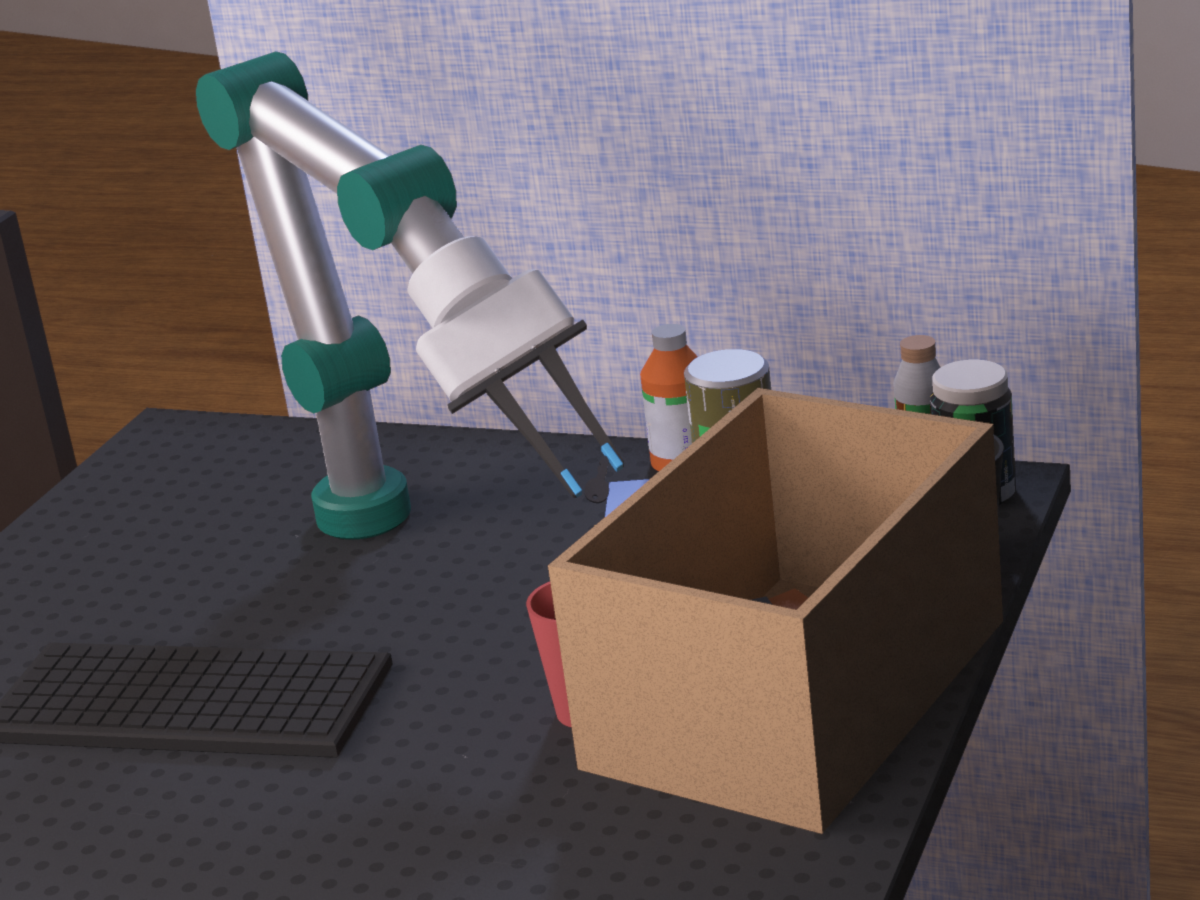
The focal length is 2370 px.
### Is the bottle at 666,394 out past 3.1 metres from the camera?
No

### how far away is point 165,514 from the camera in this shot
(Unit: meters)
The depth is 2.17 metres.

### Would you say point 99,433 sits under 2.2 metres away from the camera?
No

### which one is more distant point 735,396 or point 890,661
My answer is point 735,396.

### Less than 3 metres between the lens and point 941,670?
Yes

